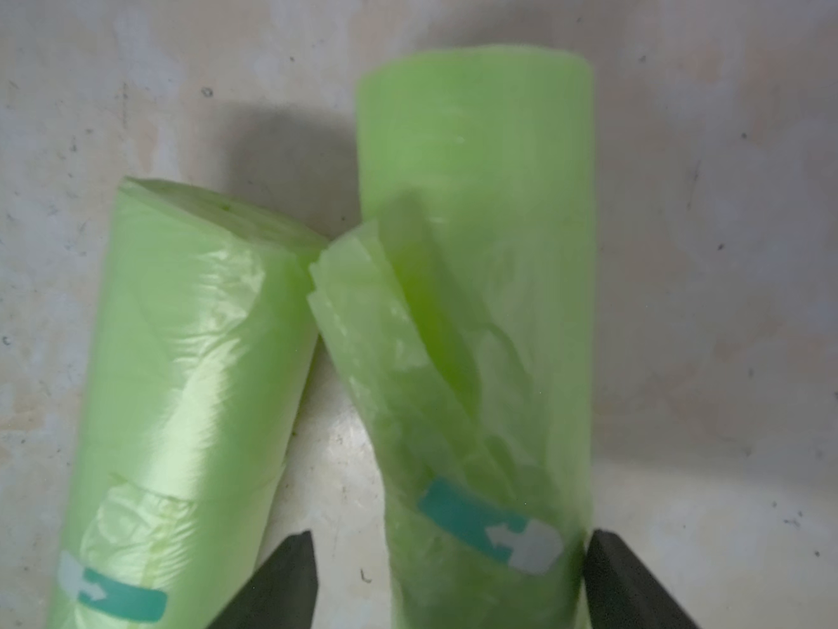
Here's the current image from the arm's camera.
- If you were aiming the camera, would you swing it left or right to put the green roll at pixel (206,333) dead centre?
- Left
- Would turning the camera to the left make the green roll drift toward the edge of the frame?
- No
